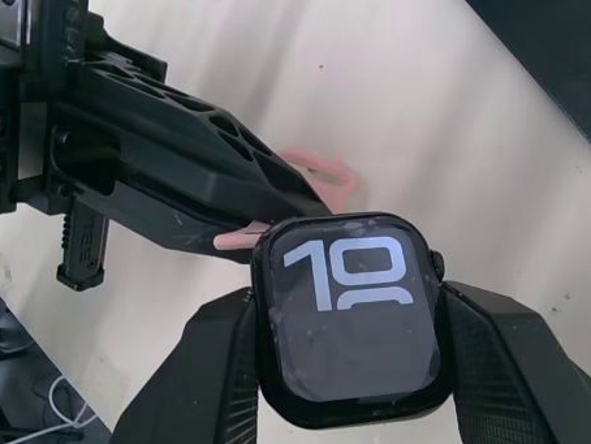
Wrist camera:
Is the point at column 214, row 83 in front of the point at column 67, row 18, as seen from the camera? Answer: no
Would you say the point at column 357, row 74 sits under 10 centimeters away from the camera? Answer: no
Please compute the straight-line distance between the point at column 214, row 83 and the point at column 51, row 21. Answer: ~14.7 centimeters
